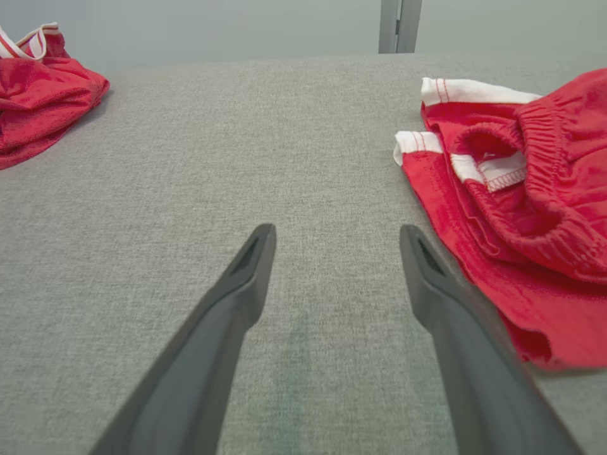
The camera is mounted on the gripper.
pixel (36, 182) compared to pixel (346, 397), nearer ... pixel (346, 397)
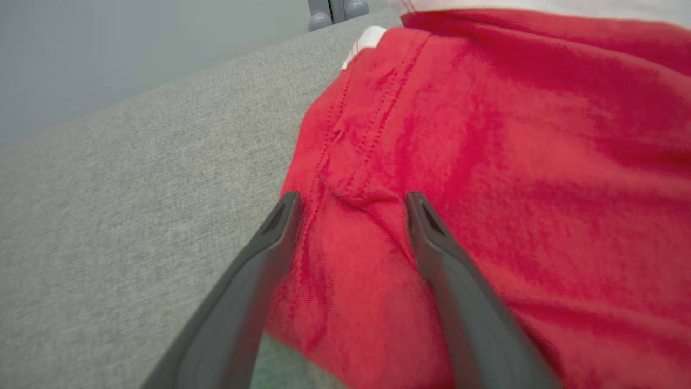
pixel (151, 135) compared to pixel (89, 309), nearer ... pixel (89, 309)
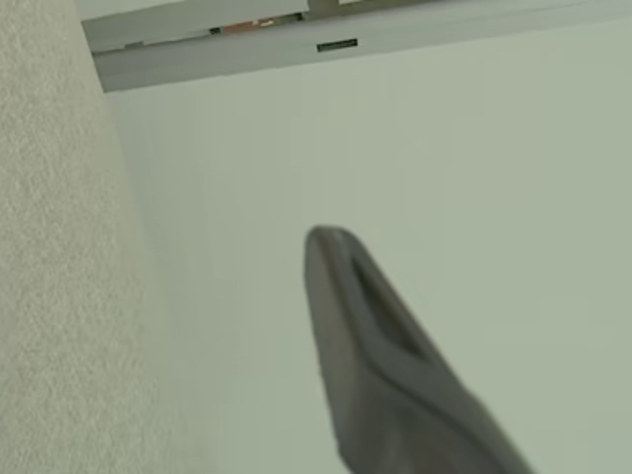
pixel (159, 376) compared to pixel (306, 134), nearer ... pixel (159, 376)
